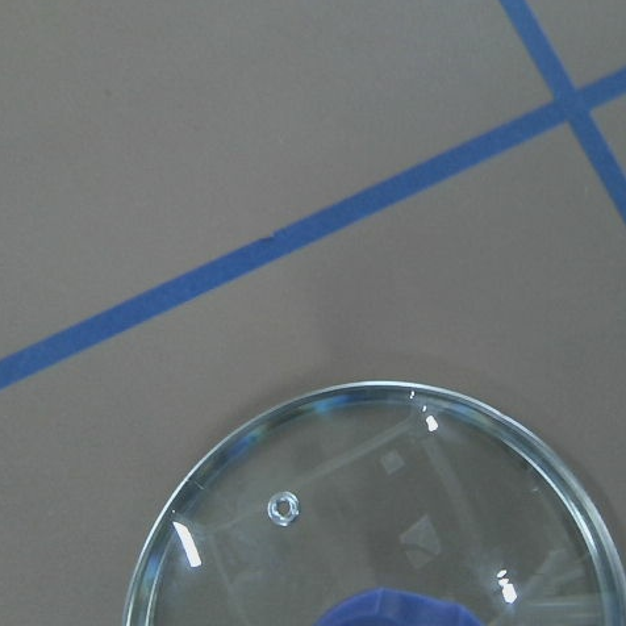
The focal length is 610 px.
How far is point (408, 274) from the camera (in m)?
0.237
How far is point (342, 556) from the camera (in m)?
0.221
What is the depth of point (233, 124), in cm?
24.1
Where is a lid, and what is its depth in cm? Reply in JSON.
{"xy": [361, 491], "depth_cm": 22.5}
